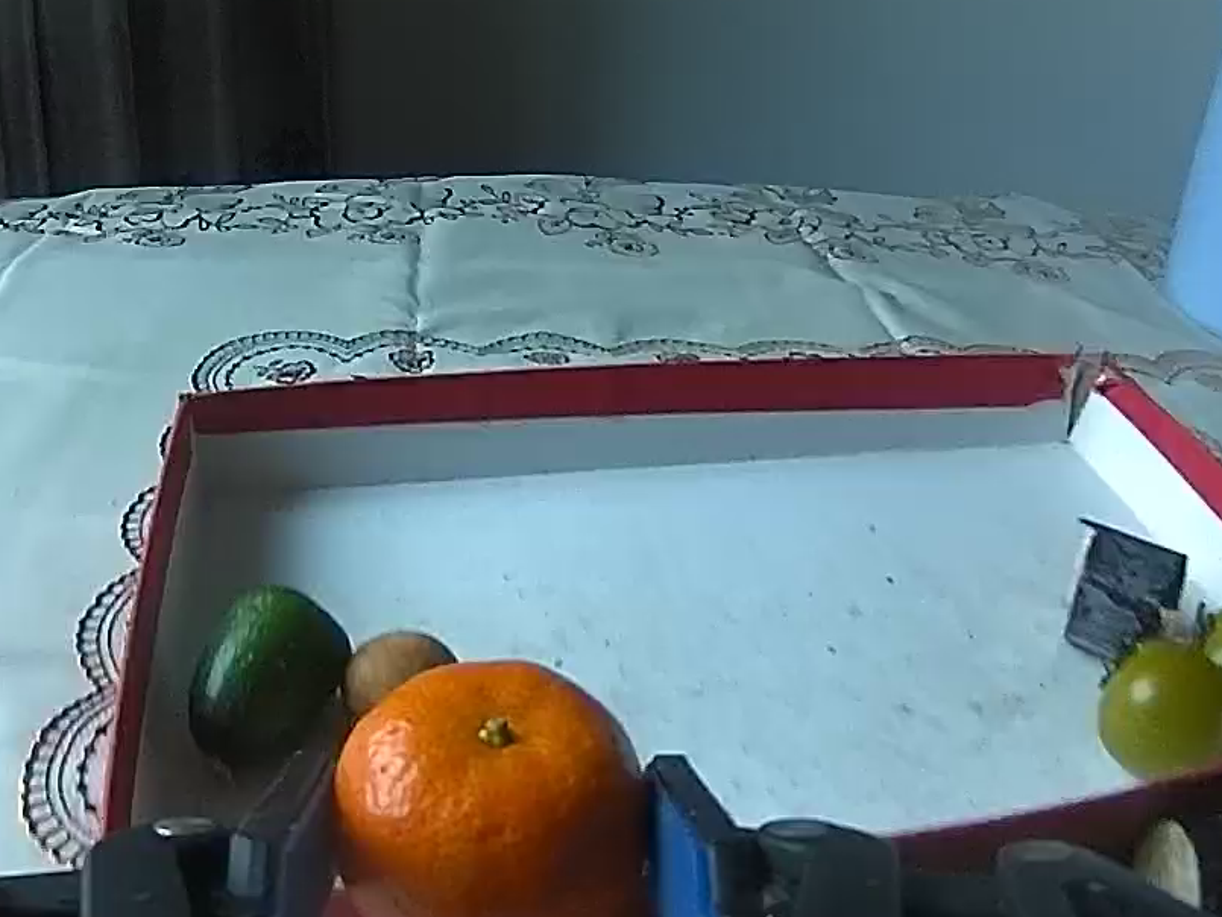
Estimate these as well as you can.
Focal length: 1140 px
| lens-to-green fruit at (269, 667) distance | 23.6 centimeters |
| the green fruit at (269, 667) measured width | 2.8 centimeters |
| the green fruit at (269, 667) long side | 4.0 centimeters |
